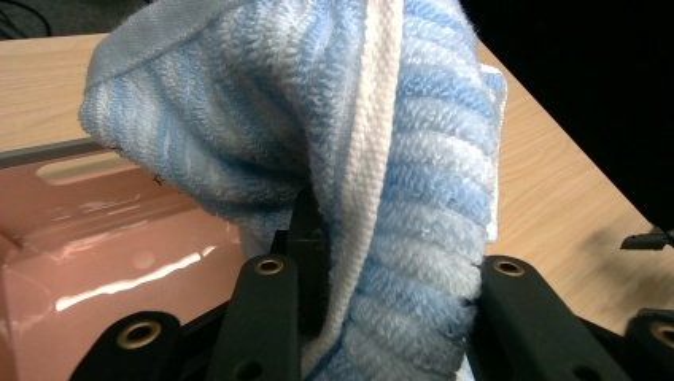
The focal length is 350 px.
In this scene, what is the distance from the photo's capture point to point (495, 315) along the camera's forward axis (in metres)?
0.063

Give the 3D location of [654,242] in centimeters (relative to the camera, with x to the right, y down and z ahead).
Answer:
(36.2, 5.9, 39.1)

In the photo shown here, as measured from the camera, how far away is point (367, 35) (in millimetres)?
70

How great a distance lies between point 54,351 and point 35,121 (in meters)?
0.230

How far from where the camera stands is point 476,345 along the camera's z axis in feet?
0.227

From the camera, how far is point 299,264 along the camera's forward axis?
7.7 centimetres

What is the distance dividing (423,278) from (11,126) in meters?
0.427

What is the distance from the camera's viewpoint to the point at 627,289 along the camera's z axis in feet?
1.389

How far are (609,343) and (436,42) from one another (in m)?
0.067

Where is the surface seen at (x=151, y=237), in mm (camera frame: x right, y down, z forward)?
(-162, 41, 300)

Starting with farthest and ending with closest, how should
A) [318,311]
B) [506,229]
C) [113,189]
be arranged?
[506,229]
[113,189]
[318,311]

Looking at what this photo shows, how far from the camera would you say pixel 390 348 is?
0.223ft

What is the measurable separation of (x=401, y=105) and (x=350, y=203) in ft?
0.076

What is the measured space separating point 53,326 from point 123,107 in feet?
0.791

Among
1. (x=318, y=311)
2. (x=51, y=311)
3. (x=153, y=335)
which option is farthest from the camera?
(x=51, y=311)

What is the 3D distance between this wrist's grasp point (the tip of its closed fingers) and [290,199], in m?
0.025

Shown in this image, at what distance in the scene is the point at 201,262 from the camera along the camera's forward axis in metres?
0.300

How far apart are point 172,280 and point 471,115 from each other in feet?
0.936

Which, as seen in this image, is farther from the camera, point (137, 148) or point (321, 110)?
point (137, 148)

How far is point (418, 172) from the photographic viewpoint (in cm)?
7.0

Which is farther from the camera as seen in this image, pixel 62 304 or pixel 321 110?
pixel 62 304

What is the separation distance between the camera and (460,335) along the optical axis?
0.067m

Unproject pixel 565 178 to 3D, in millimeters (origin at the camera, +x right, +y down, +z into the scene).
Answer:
(331, -18, 497)

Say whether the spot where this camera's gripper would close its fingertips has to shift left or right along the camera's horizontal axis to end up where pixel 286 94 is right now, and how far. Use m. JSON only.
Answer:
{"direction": "left", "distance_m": 0.021}

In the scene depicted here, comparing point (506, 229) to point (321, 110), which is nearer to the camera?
point (321, 110)

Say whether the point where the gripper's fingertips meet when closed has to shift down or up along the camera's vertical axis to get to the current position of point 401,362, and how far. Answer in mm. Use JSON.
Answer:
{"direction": "down", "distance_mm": 26}

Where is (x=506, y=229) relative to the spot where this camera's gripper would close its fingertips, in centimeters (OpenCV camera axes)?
(19.4, 3.9, 30.1)
